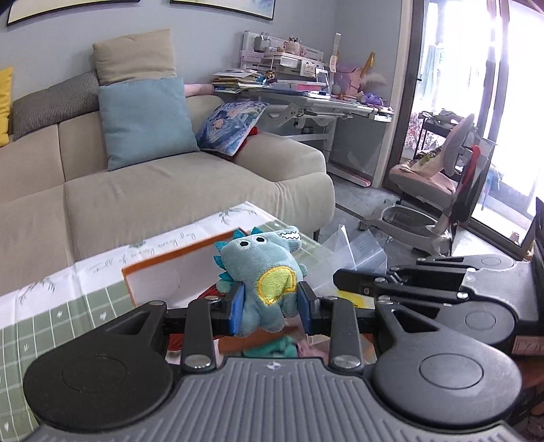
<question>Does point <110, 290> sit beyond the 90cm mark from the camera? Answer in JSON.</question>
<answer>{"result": false}</answer>
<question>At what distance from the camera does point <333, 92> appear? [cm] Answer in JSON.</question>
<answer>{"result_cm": 174.1}</answer>
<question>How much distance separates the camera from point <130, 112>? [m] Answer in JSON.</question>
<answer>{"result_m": 0.871}</answer>
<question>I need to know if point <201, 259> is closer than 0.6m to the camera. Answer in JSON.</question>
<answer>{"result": true}</answer>
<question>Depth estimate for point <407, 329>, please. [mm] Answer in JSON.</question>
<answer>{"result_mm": 79}</answer>
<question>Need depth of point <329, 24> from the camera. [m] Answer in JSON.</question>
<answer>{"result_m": 1.655}</answer>
